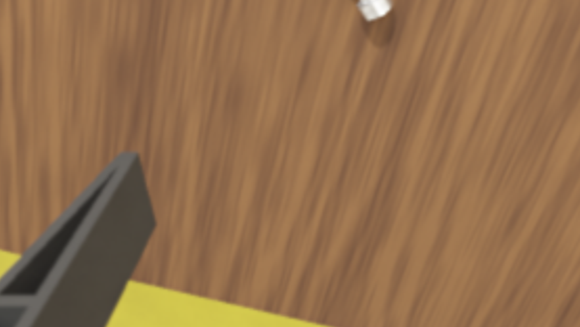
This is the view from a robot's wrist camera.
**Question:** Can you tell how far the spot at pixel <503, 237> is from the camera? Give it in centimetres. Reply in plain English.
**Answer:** Maybe 25.9cm.

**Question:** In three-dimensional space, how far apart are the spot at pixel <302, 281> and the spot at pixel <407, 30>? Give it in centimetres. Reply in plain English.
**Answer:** ~11.3cm

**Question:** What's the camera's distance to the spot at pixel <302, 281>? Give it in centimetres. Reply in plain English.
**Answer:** Approximately 29.0cm.

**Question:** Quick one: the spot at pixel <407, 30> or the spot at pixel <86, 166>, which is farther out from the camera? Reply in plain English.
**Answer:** The spot at pixel <86, 166>, it's more distant.

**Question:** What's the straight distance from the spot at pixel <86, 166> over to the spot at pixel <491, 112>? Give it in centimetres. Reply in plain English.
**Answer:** 13.7cm or so.

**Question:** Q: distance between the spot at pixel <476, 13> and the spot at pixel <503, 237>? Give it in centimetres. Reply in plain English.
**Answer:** ~8.8cm

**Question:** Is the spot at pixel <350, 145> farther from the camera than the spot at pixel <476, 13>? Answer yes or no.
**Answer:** yes

